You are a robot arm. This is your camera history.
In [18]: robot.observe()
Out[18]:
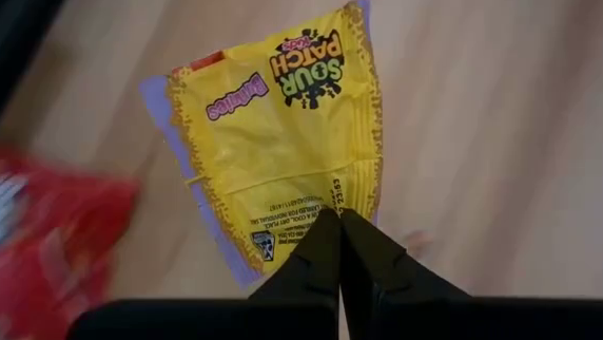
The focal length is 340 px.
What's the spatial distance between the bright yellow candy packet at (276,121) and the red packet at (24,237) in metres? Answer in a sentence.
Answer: The distance from the bright yellow candy packet at (276,121) to the red packet at (24,237) is 0.117 m.
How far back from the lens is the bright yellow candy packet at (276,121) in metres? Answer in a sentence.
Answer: In camera coordinates, the bright yellow candy packet at (276,121) has a depth of 0.109 m.
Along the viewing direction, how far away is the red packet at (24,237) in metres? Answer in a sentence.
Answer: The photo places the red packet at (24,237) at a depth of 0.138 m.
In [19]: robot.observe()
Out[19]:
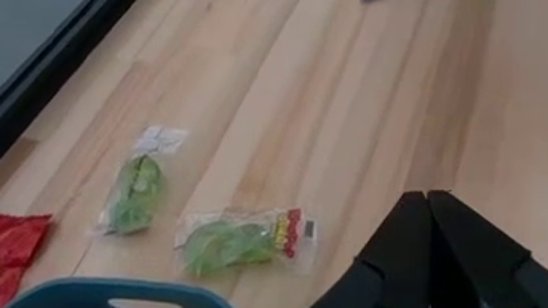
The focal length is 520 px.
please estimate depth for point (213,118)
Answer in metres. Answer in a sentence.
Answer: The photo places point (213,118) at a depth of 0.336 m.
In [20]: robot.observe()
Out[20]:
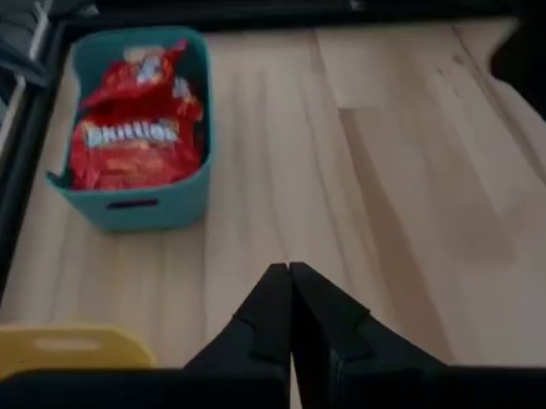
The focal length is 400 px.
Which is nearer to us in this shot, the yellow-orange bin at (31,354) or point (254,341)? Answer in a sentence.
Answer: Of the two, the yellow-orange bin at (31,354) and point (254,341), the one nearest the camera is point (254,341).
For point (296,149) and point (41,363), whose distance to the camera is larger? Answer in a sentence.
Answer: Comparing point (296,149) with point (41,363), the object at greater depth is point (296,149).
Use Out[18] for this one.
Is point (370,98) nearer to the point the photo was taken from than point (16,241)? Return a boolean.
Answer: True
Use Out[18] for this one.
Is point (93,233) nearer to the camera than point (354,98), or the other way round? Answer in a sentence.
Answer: Checking point (354,98) against point (93,233), the one with less depth is point (354,98).
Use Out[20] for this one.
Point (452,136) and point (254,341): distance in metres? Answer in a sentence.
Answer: The segment joining point (452,136) and point (254,341) has a length of 0.319 m.
